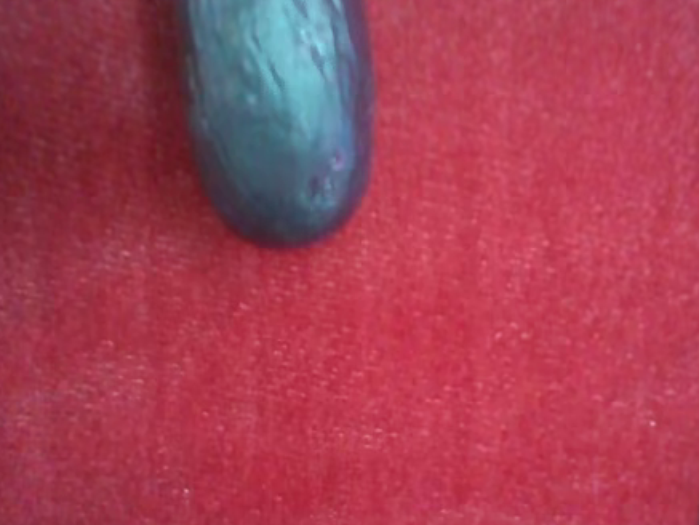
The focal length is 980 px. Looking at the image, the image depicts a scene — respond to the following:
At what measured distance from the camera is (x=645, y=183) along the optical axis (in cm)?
24.9

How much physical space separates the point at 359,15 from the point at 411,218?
5.7cm

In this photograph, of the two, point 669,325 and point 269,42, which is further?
point 669,325

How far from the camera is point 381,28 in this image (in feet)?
0.800

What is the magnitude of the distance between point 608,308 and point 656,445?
0.131 ft

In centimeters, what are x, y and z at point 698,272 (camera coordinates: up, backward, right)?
(-0.3, -25.3, 9.0)

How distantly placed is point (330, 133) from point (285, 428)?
0.086m

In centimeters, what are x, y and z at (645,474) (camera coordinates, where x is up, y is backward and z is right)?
(-5.7, -26.0, 7.9)

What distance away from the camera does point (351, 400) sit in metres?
0.255

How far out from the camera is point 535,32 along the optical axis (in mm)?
245

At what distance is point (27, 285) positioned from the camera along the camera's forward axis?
0.249m

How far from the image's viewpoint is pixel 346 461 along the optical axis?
0.257m

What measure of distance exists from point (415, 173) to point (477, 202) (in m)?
0.018

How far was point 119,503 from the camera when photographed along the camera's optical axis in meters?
0.257

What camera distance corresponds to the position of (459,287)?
252 mm

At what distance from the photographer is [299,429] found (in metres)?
0.256

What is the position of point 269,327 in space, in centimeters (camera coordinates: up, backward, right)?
(-1.7, -25.2, -2.1)

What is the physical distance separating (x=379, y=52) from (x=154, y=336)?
3.60 inches

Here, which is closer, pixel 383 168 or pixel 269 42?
pixel 269 42

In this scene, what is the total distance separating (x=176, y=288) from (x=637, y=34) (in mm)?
131

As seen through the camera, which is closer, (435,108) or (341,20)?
(341,20)
